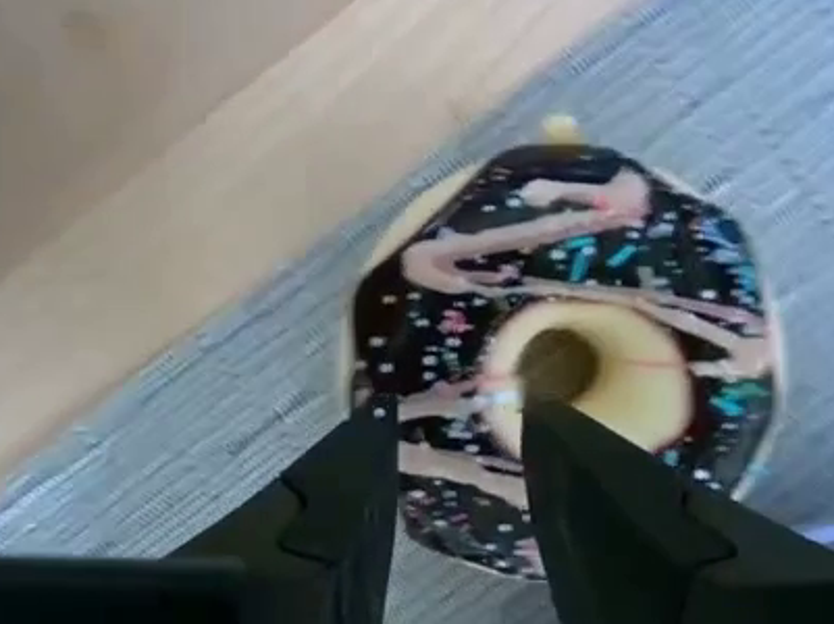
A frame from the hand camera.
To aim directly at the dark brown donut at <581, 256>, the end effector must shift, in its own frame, up.
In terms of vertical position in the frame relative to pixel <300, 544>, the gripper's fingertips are further up.
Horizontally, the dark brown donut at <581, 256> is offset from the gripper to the right.
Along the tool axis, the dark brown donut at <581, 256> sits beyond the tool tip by 1.4cm.
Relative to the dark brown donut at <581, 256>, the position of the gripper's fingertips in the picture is lower.
